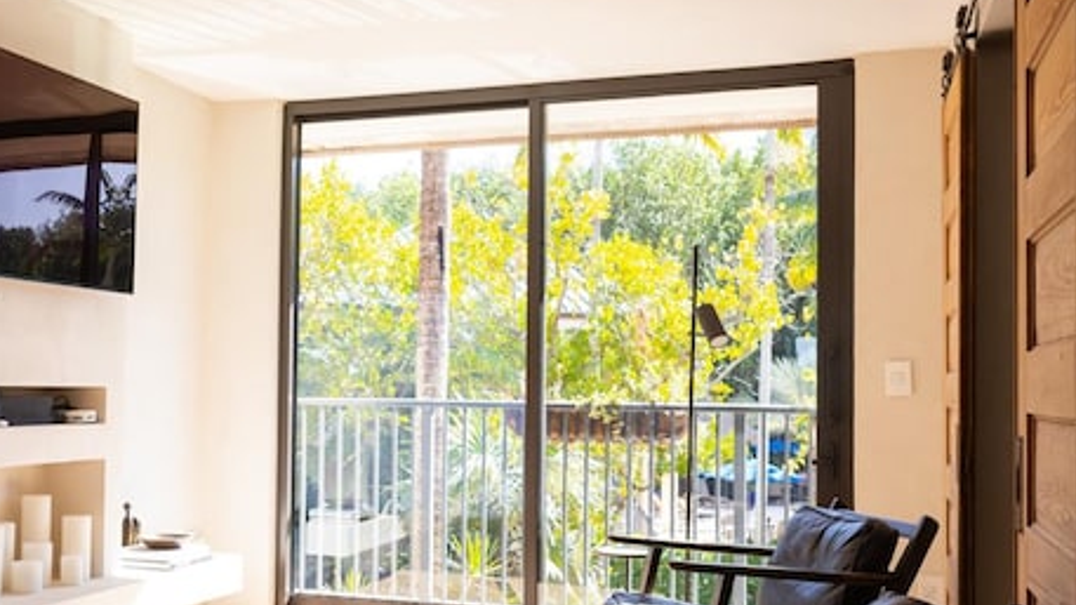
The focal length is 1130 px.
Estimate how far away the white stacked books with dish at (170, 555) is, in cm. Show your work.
Endpoints: (118, 553), (212, 552)
True span: about 37.1 cm
Span in the image = sqrt((212 - 118)^2 + (553 - 552)^2) = 94 px
Depth = focal length * true span / span in the image = 1130 * 37.1 / 94 = 446.0 cm
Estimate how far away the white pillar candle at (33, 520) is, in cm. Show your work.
Endpoints: (35, 493), (35, 541)
True span: about 16.7 cm
Span in the image = 541 - 493 = 48 px
Depth = focal length * true span / span in the image = 1130 * 16.7 / 48 = 393.1 cm
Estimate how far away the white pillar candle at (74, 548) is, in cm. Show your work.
Endpoints: (76, 514), (76, 582)
True span: about 24.1 cm
Span in the image = 582 - 514 = 68 px
Depth = focal length * true span / span in the image = 1130 * 24.1 / 68 = 400.5 cm
